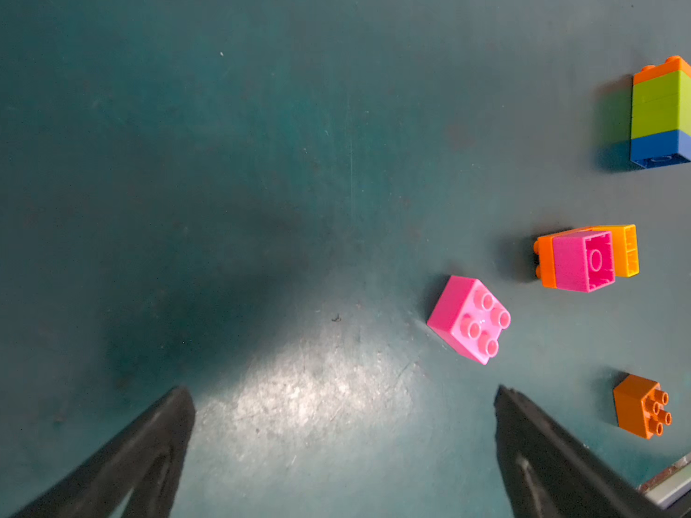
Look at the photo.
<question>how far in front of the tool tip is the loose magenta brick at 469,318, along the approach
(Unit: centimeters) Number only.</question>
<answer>6.1</answer>
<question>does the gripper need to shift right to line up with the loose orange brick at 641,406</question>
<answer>Yep.</answer>
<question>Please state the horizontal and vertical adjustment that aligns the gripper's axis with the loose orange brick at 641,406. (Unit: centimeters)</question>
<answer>right by 22.4 / down by 12.9</answer>
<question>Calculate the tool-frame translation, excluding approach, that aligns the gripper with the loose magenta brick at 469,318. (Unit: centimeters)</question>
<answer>right by 6.3 / down by 2.0</answer>
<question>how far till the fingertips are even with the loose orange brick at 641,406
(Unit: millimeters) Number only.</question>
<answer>92</answer>
